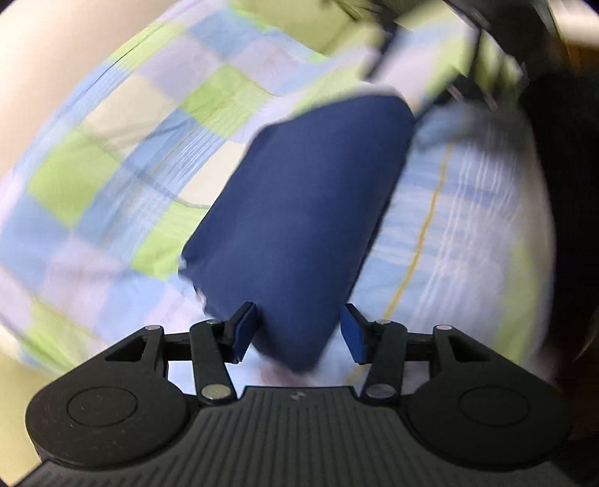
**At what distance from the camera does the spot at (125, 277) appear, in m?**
0.433 meters

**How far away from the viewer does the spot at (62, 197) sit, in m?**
0.374 meters

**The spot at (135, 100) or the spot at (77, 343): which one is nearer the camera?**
the spot at (77, 343)

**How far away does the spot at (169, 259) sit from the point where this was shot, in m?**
0.421 meters

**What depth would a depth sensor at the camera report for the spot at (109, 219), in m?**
0.433 meters

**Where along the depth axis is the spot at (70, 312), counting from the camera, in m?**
0.375 meters

